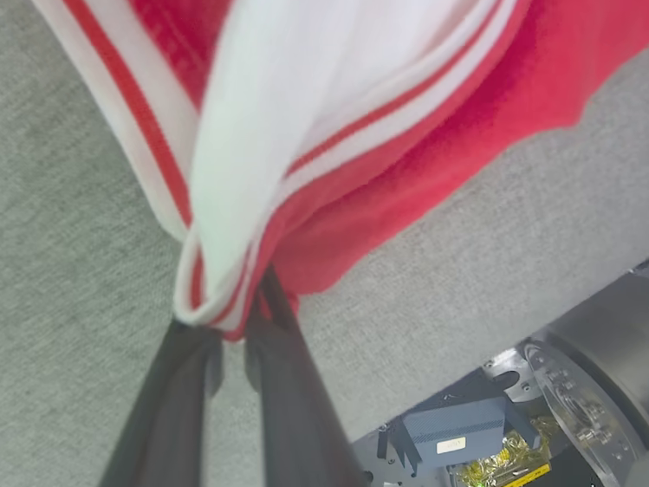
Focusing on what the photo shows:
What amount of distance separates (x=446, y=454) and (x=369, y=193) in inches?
20.53

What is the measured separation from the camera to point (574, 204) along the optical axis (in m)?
0.147

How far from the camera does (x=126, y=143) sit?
8.8 cm

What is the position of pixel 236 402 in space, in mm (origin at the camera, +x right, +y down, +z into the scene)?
(-30, 54, 143)

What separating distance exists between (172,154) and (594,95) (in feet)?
0.382

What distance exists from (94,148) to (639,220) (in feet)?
0.583

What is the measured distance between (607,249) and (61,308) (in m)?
0.182

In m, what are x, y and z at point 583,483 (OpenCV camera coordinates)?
(0.341, 0.318, 0.606)

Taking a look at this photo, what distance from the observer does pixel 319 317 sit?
0.448ft

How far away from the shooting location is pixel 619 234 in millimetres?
163

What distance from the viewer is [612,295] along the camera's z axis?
41.5 centimetres

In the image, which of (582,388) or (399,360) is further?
(582,388)

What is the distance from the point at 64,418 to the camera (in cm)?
12.2

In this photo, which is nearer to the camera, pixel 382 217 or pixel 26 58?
pixel 26 58

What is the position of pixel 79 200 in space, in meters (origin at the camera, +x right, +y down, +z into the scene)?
(-0.059, -0.010, 0.095)

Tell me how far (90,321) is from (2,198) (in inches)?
1.58

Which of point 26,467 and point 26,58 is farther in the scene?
point 26,467

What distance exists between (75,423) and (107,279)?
0.055 meters

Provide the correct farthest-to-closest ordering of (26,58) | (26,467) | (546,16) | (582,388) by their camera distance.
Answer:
(582,388), (26,467), (546,16), (26,58)

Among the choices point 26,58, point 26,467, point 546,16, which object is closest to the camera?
point 26,58

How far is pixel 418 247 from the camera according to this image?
13.5 cm

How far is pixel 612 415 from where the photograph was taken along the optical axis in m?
0.396

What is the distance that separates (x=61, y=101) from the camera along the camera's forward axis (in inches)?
3.33
